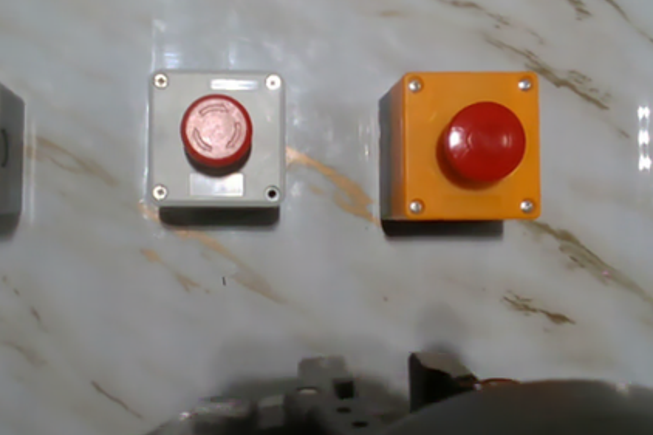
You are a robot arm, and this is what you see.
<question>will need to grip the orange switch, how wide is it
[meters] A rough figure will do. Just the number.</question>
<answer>0.09</answer>
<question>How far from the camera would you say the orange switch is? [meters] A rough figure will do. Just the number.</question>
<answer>0.35</answer>
